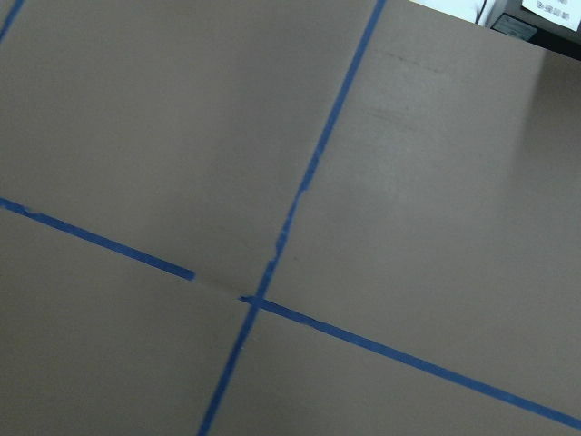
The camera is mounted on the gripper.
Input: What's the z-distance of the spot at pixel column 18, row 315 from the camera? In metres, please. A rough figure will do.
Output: 0.43 m
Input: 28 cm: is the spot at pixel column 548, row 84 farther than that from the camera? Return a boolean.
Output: true
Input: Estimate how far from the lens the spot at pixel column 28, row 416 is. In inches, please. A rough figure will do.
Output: 16 in
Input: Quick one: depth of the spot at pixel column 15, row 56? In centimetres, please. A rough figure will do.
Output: 48 cm
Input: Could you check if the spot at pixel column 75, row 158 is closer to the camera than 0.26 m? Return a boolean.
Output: false
